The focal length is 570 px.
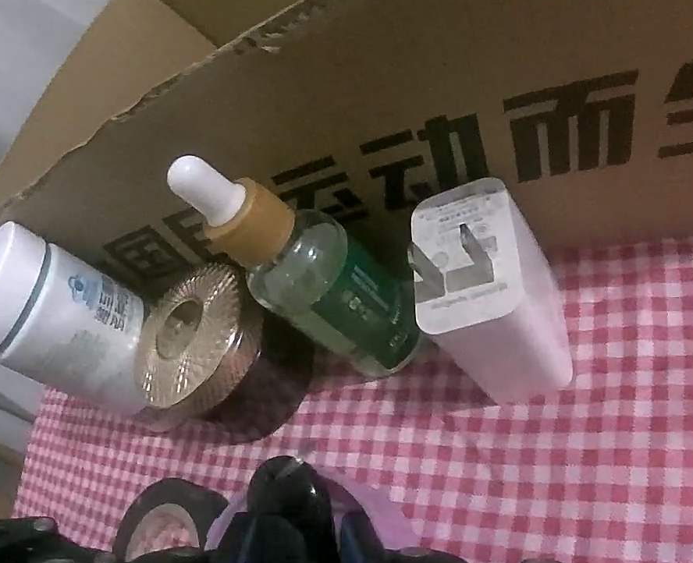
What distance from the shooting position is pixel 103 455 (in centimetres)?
25.4

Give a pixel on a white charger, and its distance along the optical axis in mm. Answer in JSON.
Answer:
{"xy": [492, 300], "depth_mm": 122}

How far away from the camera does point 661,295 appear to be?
0.469ft

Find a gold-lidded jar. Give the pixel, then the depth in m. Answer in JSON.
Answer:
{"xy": [194, 340], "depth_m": 0.182}

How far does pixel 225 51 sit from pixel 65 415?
0.824ft

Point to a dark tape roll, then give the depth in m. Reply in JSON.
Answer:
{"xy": [165, 525], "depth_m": 0.196}

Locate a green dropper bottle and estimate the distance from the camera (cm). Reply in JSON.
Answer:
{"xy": [327, 292], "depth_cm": 15.0}

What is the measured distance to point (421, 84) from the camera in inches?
4.75

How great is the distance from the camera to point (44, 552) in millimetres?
137

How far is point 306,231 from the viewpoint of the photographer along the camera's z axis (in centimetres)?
15.1

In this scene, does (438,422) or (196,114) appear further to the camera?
(438,422)

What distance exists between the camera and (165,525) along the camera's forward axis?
0.642ft

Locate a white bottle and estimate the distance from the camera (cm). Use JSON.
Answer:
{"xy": [46, 323], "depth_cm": 17.9}

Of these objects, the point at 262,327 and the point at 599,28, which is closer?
the point at 599,28

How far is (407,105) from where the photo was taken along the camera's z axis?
0.416 feet

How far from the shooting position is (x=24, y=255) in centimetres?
17.4

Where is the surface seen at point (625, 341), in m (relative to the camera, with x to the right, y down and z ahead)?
(0.074, 0.013, 0.142)

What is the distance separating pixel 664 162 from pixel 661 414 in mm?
61

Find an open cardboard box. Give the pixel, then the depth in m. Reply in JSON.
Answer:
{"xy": [538, 12], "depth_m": 0.098}

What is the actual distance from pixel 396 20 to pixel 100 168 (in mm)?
97

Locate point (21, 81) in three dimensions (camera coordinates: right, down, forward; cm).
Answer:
(-65.4, -44.8, 104.0)

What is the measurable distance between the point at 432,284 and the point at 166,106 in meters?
0.076

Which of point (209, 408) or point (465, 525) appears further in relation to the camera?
point (209, 408)
